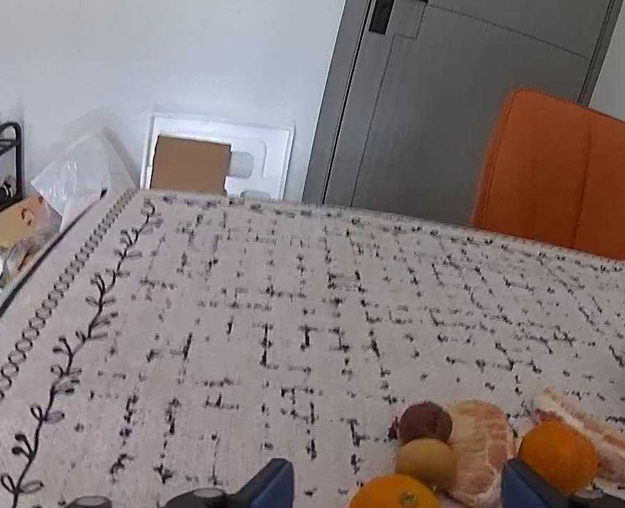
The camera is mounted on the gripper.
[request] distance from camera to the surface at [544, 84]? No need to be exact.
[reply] 65 inches.
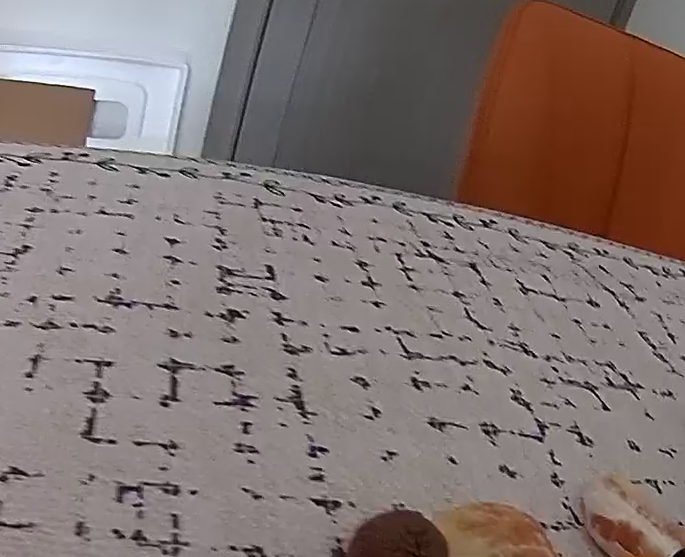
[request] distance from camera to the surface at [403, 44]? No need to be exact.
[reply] 64 inches.
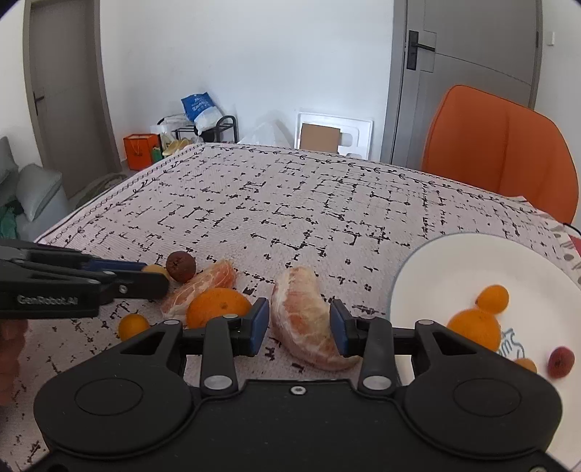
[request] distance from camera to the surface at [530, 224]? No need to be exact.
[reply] 11 inches.
